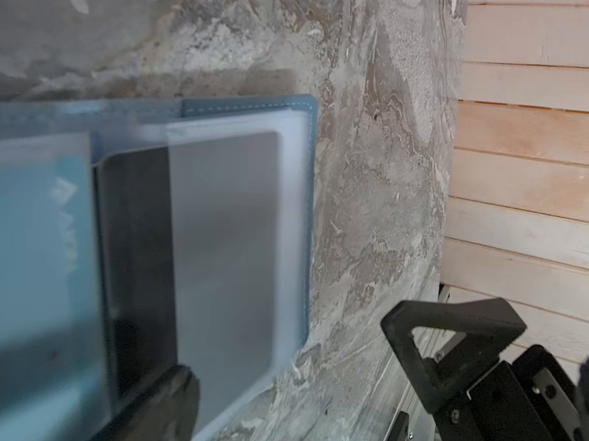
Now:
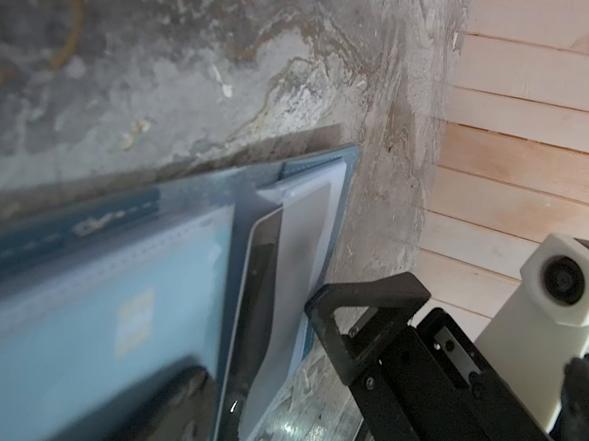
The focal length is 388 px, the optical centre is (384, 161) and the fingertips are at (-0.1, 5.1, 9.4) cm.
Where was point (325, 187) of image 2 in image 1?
[262, 137]
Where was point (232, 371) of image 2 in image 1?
[128, 336]
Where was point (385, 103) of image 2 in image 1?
[358, 61]
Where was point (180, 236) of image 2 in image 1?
out of view
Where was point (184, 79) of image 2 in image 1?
out of view
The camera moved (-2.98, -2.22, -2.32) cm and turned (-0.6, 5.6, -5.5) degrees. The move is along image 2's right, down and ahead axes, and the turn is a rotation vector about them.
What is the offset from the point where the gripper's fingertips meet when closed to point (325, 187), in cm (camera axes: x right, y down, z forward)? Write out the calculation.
Same point in image 1: (262, 137)
Lens distortion: small
Corrected for the turn = (262, 137) rotated by (0.6, -5.6, 5.5) degrees = (222, 118)
Disparity in x = 222 - 325 = -103 px
Pixels from centre = 222 - 384 = -162 px
Depth = (focal length * move right - pixels from centre * move ahead) / disparity = (388 * (-2.98) - (-162) * (-2.32)) / (-103) = (-1156.24 - 375.84) / (-103) = -1532.08 / (-103) = 14.9 cm
Right of the camera = (x - centre x) * depth / focal length = (325 - 384) * 14.9 / 388 = -2.3 cm
Down from the camera = (y - centre y) * depth / focal length = (187 - 161) * 14.9 / 388 = 1.0 cm
Offset = (right, down, depth) - fingertips = (-2.3, 1.0, 14.9) - (-0.1, 5.1, 9.4) = (-2.2, -4.1, 5.5) cm
If I closed now, would that point be between the fingertips? no
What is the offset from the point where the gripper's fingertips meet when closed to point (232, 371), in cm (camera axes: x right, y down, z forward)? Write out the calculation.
Same point in image 1: (128, 336)
Lens distortion: small
Corrected for the turn = (128, 336) rotated by (0.6, -5.6, 5.5) degrees = (54, 315)
Disparity in x = 54 - 232 = -178 px
Pixels from centre = 54 - 384 = -330 px
Depth = (focal length * move right - pixels from centre * move ahead) / disparity = (388 * (-2.98) - (-330) * (-2.32)) / (-178) = (-1156.24 - 765.6) / (-178) = -1921.84 / (-178) = 10.8 cm
Right of the camera: about -4.2 cm
Down from the camera: about 5.5 cm
Offset = (right, down, depth) - fingertips = (-4.2, 5.5, 10.8) - (-0.1, 5.1, 9.4) = (-4.1, 0.4, 1.4) cm
If I closed now, would that point be between the fingertips? maybe
